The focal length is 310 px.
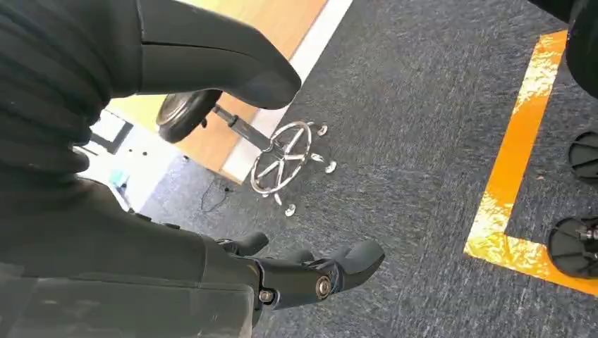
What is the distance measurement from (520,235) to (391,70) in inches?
25.73

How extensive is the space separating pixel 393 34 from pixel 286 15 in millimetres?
538

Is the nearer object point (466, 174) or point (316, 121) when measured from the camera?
point (466, 174)

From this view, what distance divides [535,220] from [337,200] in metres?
0.482

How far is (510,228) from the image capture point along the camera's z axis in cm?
56.9

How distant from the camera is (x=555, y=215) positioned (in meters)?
0.528

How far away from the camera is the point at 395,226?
739mm

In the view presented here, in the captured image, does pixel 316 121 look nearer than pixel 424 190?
No

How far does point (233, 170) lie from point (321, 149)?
1.717 ft

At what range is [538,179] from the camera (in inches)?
22.52

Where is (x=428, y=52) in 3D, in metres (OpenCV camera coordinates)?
(0.397, -0.365, 0.932)

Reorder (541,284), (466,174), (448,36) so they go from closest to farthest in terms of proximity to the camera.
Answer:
(541,284) → (466,174) → (448,36)

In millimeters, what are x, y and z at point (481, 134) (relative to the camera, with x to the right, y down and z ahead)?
(417, -84, 692)

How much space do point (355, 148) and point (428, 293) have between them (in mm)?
482

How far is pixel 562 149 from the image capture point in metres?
0.568

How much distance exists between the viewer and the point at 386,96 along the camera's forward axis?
971 mm

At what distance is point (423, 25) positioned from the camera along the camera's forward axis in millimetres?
1005

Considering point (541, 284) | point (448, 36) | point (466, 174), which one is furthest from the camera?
point (448, 36)

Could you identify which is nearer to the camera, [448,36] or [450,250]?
[450,250]

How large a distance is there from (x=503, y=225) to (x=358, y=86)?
26.78 inches

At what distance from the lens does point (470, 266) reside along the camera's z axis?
0.586 meters

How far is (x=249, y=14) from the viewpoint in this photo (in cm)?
130.3

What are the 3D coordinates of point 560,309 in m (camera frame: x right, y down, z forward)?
(0.407, 0.216, 0.471)
